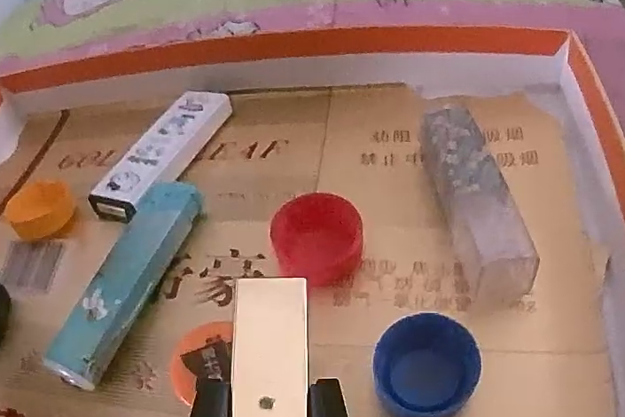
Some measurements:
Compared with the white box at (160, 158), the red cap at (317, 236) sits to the right in the photo.
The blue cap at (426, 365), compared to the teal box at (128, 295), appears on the right side in the image.
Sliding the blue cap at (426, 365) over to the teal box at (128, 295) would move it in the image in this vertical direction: up.
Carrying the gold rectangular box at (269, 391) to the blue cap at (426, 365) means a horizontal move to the right in the frame.
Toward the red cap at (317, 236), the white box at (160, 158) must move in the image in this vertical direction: down.
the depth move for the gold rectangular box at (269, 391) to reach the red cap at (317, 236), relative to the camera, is farther
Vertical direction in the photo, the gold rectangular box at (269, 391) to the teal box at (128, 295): up.
